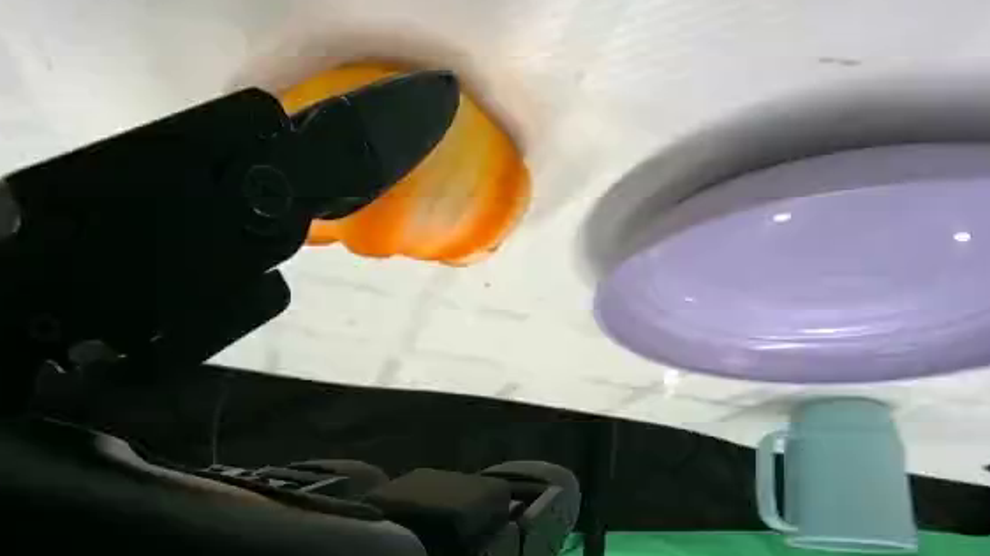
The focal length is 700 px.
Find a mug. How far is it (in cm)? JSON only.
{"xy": [848, 498], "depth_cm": 44.5}
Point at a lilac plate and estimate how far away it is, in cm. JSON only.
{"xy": [848, 268], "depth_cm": 29.5}
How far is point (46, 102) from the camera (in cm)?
24.2
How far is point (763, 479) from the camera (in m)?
0.465
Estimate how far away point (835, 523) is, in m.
0.442
